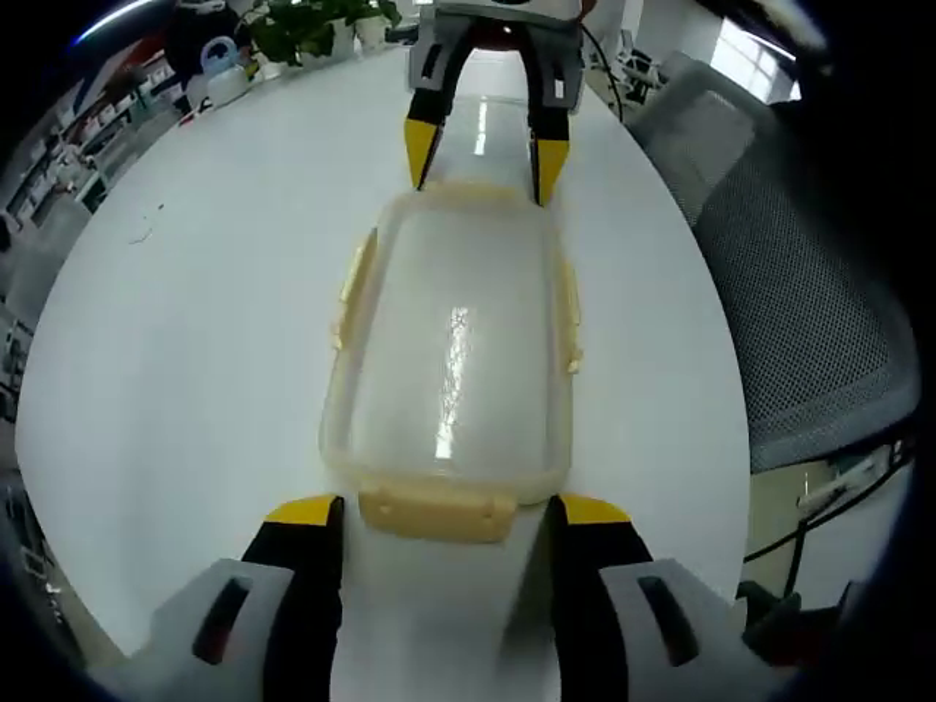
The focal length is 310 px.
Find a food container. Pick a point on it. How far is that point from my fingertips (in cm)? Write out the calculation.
Where the fingertips would meet: at (455, 474), depth ~ 12.4 cm
Food container: at (446, 417), depth ~ 13.4 cm
Forward = object depth - fingertip depth = 13.4 - 12.4 = 1.0 cm
Right of the fingertips ~ -0.4 cm
Down from the fingertips ~ -2.3 cm
Straight-line distance = sqrt(forward**2 + right**2 + down**2) = sqrt(1.0**2 + (-0.4)**2 + (-2.3)**2) = 2.5 cm
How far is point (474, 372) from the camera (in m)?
0.14
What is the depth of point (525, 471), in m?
0.12
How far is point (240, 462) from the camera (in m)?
0.12
